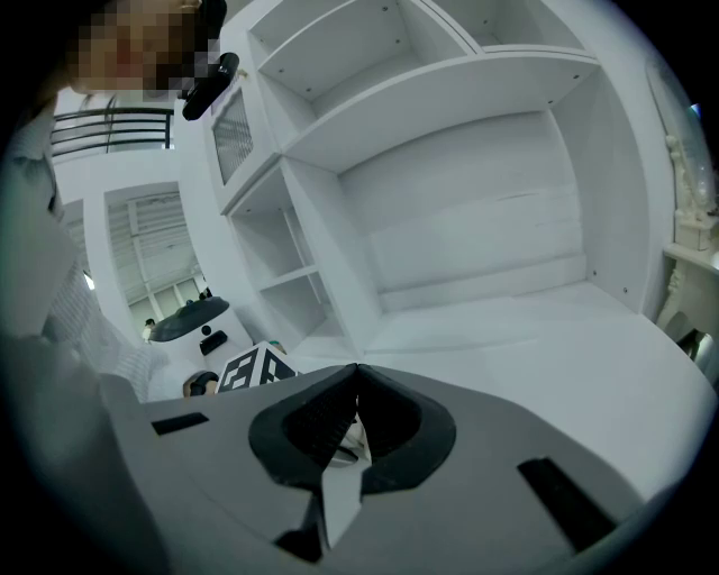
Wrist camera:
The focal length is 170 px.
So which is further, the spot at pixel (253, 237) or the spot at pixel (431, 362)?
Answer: spot at pixel (253, 237)
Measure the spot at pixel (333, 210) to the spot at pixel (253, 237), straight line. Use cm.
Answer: 27.9
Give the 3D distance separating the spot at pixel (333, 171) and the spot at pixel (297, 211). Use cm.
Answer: 23.6
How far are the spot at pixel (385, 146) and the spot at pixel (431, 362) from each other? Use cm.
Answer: 55.4
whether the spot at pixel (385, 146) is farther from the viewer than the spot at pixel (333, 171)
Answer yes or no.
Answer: No
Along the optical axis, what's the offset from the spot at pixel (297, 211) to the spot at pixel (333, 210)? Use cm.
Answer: 10.5
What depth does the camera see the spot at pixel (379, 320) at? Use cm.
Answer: 55.2
